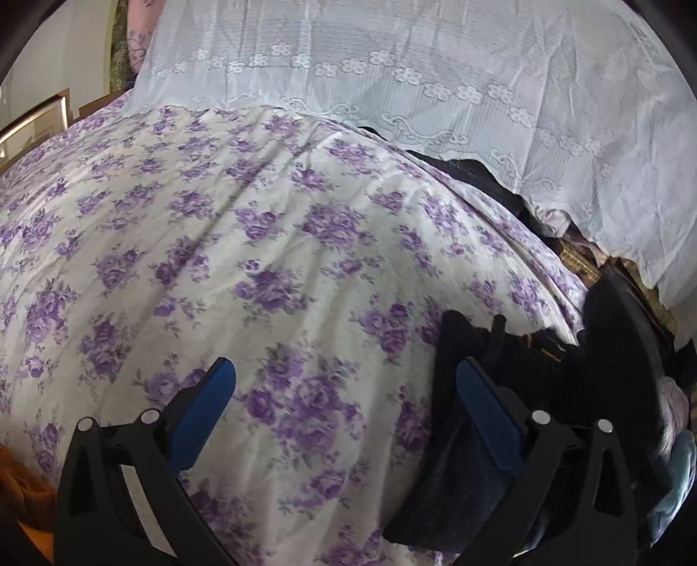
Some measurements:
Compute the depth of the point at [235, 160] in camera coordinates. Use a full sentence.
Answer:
From where the picture was taken, the point at [235, 160] is about 30.8 cm away.
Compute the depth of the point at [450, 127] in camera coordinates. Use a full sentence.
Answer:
From where the picture was taken, the point at [450, 127] is about 42.0 cm away.
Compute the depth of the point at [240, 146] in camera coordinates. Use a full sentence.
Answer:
From where the picture was taken, the point at [240, 146] is about 34.0 cm away.
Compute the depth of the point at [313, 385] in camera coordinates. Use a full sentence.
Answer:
From where the picture was taken, the point at [313, 385] is about 15.5 cm away.
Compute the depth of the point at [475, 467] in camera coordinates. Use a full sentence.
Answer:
From where the picture was taken, the point at [475, 467] is about 13.5 cm away.
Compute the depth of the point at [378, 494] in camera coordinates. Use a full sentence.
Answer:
From where the picture was taken, the point at [378, 494] is about 12.5 cm away.
